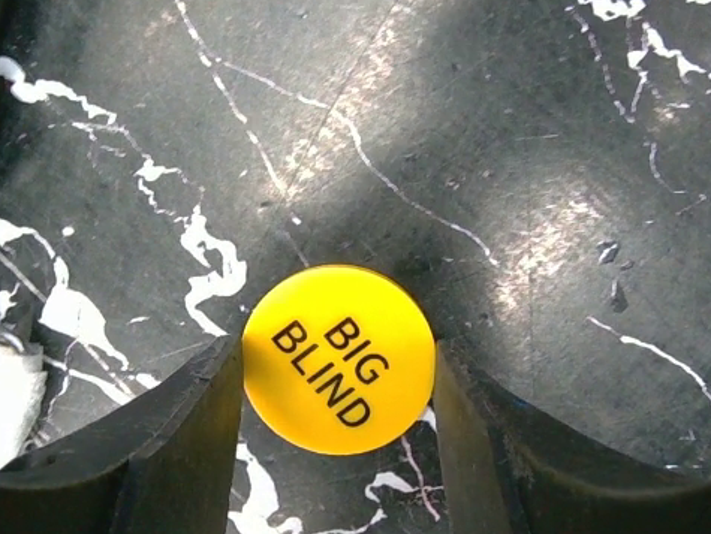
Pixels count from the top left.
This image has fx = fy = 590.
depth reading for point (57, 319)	16cm
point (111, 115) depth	15cm
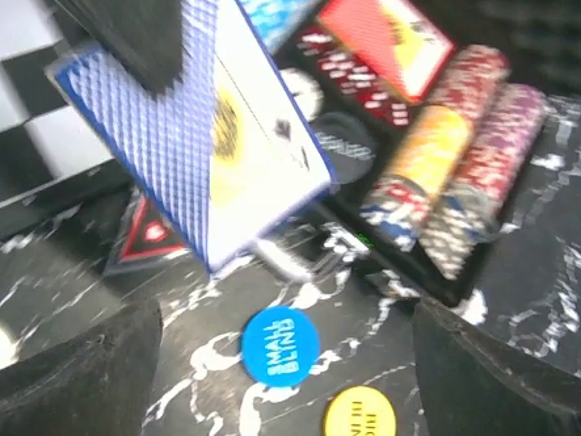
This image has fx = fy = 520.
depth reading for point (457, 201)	35cm
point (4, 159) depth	27cm
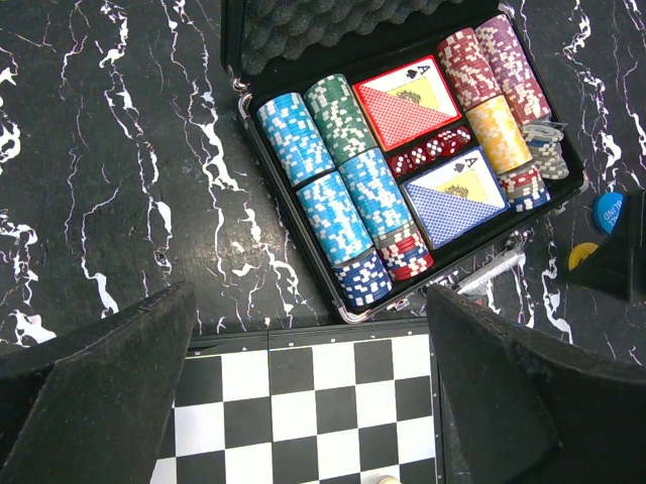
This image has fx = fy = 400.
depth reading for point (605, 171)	45cm
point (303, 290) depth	35cm
